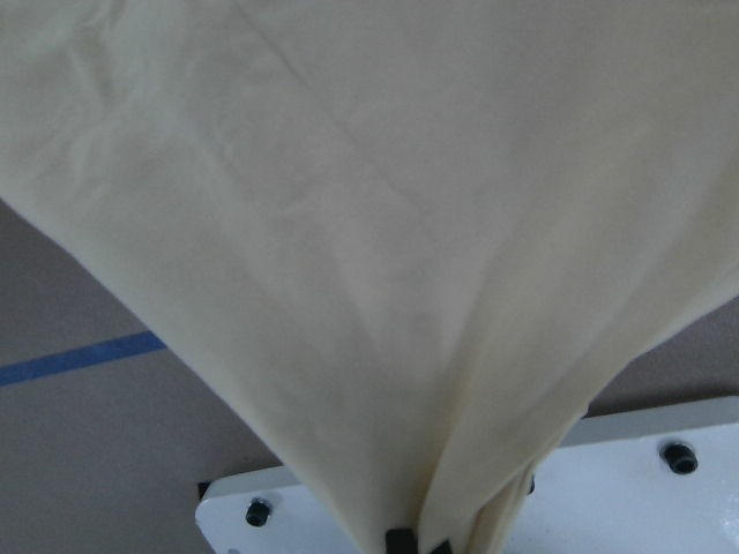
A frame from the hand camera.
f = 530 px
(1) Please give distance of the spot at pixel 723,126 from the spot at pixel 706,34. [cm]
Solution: 2.9cm
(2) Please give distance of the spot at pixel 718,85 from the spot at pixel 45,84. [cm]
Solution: 22.6cm
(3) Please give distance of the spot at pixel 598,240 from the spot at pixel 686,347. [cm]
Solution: 5.4cm
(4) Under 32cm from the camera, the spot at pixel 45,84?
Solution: Yes
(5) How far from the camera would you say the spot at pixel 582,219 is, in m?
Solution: 0.167m
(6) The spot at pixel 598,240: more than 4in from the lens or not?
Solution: Yes
